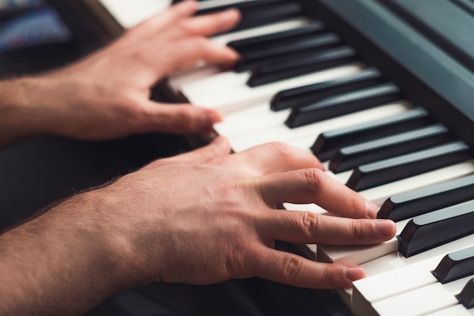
<question>Find the distance between the white piano key @ (313,129) and the camera. Use centimetres. No need to be exact.</question>
<answer>67</answer>
<question>Is point (238,29) in front of the black piano key @ (408,165), as seen from the camera?</question>
<answer>No</answer>
<question>Are the camera and point (310,239) separated by more than 33 cm?</question>
<answer>Yes</answer>
<question>i need the depth for point (383,35)
Use centimetres. No need to be exact.</question>
<answer>71</answer>
<question>Depth estimate for point (23,164), please. Use centimetres. No need to be exact.</question>
<answer>79</answer>
<question>Any idea how far the white piano key @ (313,129) is from the black piano key @ (408,165), in centimetres? No need to be exact.</question>
<answer>8</answer>
<question>How far is point (23,164) located from point (310,239), in centimetres? No need to be exact.</question>
<answer>32</answer>
